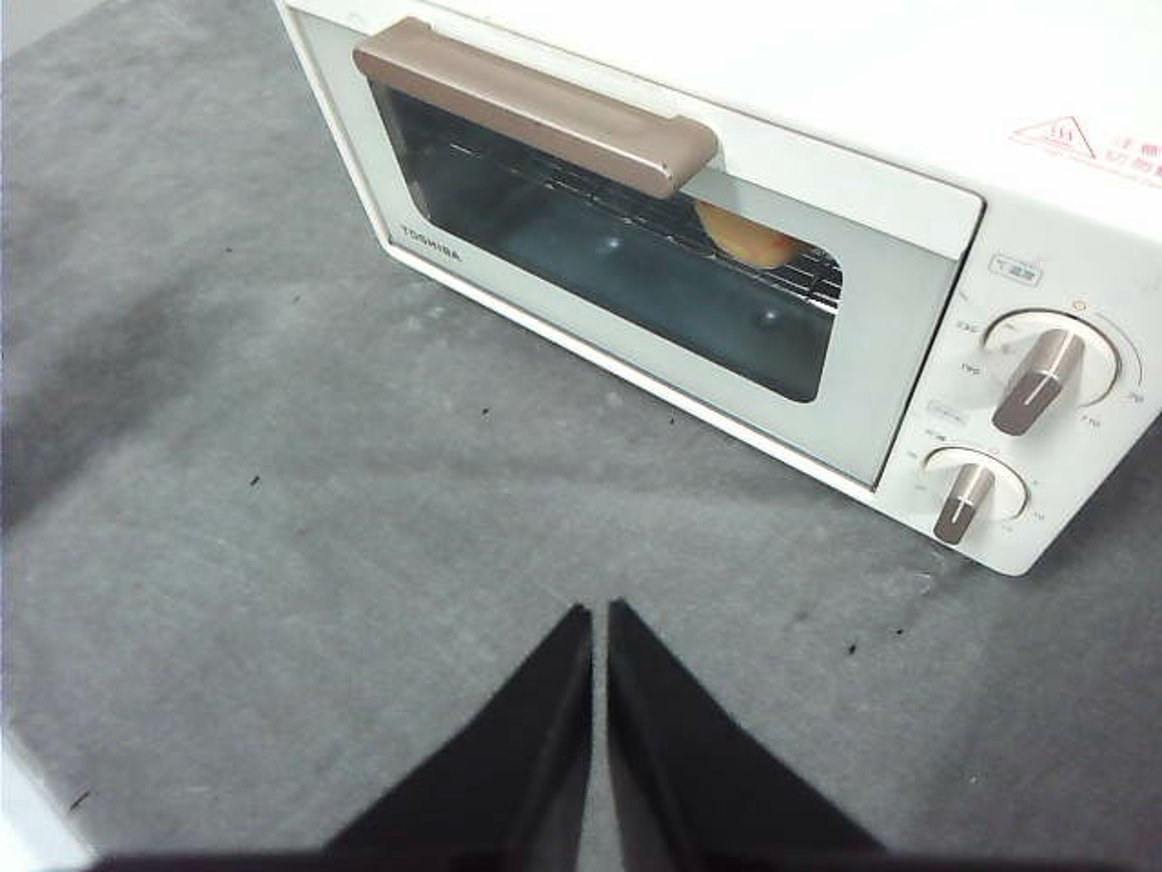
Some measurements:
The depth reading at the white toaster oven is 248 mm.
